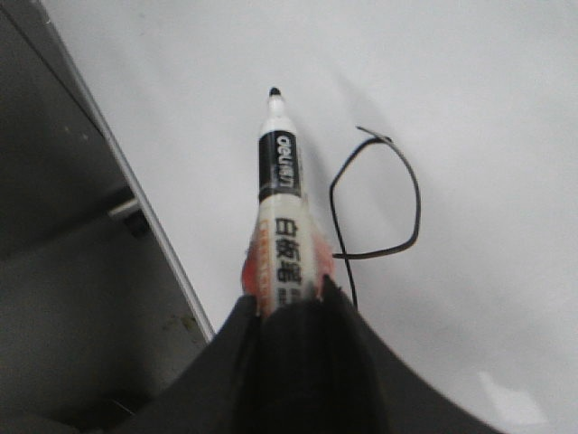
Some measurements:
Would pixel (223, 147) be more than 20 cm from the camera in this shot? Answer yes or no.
yes

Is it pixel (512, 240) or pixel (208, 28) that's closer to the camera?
pixel (512, 240)

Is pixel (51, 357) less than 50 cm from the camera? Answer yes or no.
no

